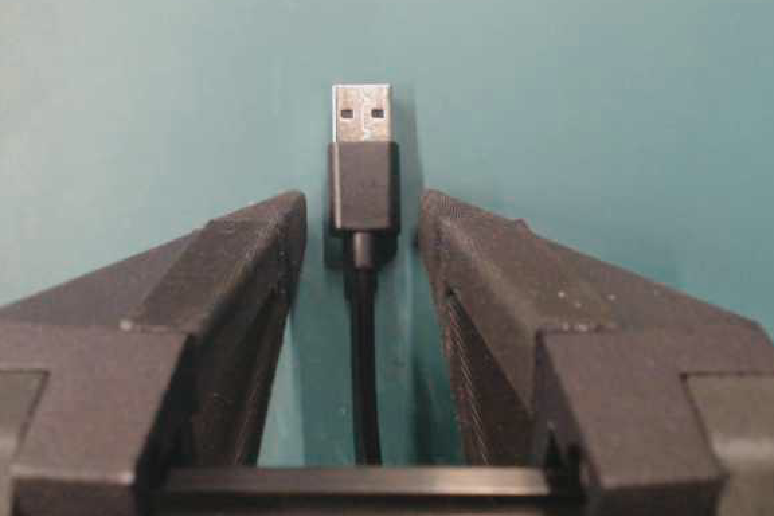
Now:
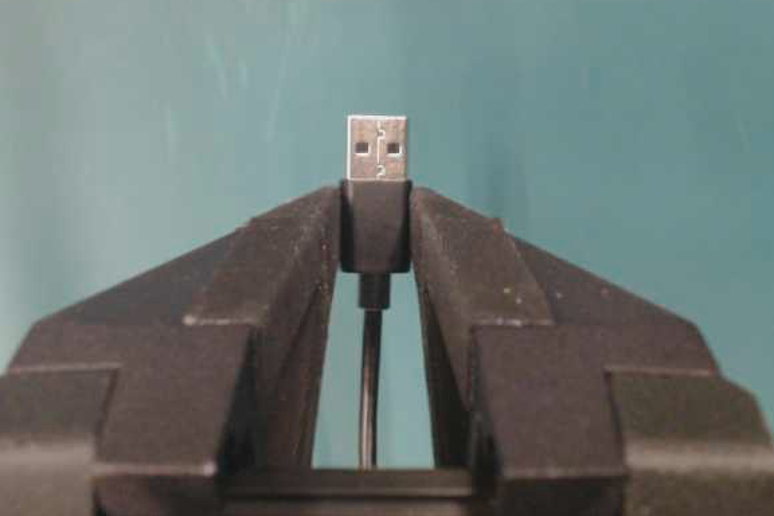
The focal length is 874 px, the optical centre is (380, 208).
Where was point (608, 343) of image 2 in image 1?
on the gripper
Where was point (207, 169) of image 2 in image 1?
out of view
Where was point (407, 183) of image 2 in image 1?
moved
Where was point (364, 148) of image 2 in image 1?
moved
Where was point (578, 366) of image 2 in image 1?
on the gripper
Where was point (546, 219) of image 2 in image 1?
out of view
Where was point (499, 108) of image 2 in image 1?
out of view
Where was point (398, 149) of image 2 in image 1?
moved
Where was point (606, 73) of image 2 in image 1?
out of view
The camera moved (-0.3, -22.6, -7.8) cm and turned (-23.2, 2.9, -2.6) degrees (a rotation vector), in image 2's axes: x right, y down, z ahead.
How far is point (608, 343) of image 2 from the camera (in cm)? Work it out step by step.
In image 1: it moves with the camera, so can't triangulate
Depth by eye ≈ 8.1 cm
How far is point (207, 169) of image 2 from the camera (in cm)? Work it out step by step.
In image 1: out of view, so can't triangulate
Depth by eye ≈ 18.4 cm
